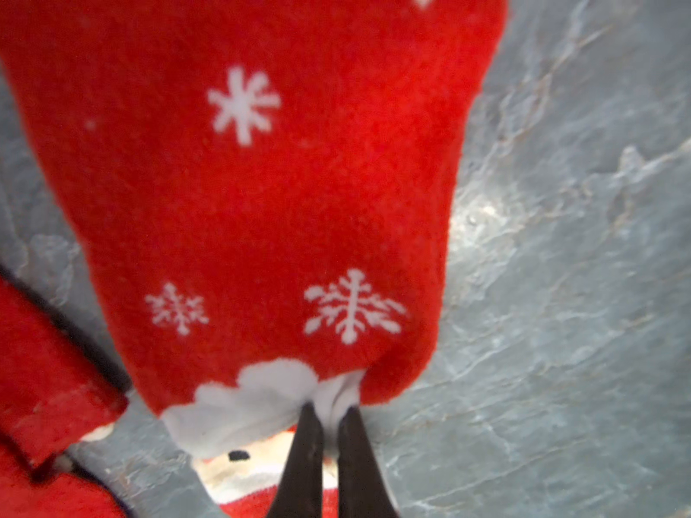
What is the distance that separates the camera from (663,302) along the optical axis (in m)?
0.091

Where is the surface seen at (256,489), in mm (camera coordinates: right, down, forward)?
(-34, 83, 110)

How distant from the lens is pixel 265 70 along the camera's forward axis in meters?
0.055

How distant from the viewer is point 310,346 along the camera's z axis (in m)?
0.082

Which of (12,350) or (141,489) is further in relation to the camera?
(141,489)

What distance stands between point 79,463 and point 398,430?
12.8 centimetres

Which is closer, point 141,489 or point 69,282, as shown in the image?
point 69,282

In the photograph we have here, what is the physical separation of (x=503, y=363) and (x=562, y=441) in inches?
1.91

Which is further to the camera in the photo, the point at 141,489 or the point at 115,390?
the point at 141,489

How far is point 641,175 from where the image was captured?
7.4cm

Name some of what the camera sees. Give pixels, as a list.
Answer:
- red snowflake sock [262, 202]

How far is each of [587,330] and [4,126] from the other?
0.525 ft

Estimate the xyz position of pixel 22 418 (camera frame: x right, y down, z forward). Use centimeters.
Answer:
(-9.9, 4.6, 8.1)

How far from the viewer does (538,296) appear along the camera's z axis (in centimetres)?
8.7

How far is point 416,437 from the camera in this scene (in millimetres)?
111

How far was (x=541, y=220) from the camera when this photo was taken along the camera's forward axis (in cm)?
7.7

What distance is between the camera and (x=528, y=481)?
12.7 cm

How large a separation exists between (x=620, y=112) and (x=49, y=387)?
0.161 m
